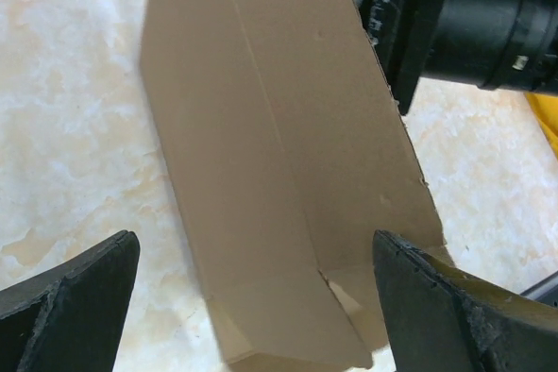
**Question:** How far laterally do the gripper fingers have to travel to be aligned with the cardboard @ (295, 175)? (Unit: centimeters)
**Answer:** Approximately 1.9 cm to the right.

